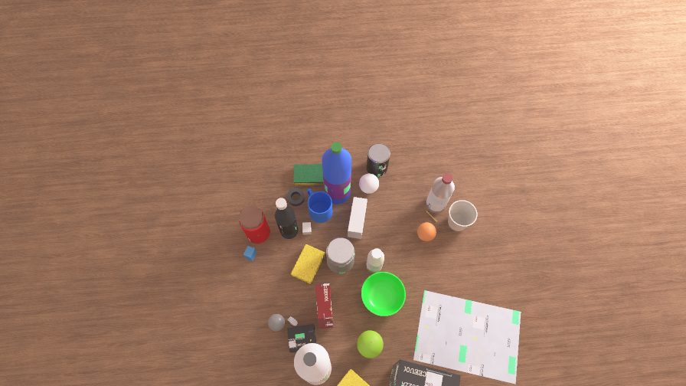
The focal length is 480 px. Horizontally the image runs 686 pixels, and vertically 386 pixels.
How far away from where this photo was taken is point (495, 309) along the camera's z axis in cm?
145.7

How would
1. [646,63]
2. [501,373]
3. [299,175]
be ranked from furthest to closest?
1. [646,63]
2. [299,175]
3. [501,373]

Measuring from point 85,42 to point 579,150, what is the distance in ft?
6.268

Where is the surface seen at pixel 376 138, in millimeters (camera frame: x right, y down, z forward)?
(119, -195, 1701)

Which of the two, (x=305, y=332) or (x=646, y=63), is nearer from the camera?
(x=305, y=332)

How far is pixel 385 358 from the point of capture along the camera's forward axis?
4.585ft

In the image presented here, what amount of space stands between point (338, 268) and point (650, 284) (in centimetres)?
97.7

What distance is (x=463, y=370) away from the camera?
4.544 feet

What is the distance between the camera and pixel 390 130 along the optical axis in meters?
1.714

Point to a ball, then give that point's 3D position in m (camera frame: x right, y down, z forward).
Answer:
[276,322], at (-0.195, 0.378, 1.391)

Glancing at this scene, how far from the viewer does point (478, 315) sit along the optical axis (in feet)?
4.754

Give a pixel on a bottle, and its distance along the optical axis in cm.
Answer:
(337, 173), 138.5 cm

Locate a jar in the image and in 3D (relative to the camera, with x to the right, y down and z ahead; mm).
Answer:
[254, 224], at (-262, 94, 1412)

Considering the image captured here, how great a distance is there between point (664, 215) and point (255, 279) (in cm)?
136.0

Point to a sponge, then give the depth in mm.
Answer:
[308, 264], 1486 mm

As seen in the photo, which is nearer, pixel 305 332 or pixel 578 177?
pixel 305 332

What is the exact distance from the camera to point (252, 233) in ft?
4.753

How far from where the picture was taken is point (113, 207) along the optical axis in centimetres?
159.1

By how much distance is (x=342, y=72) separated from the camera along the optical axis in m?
1.819

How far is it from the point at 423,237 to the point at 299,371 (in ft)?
1.908

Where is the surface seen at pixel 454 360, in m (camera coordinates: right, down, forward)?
(0.326, 0.490, 1.396)
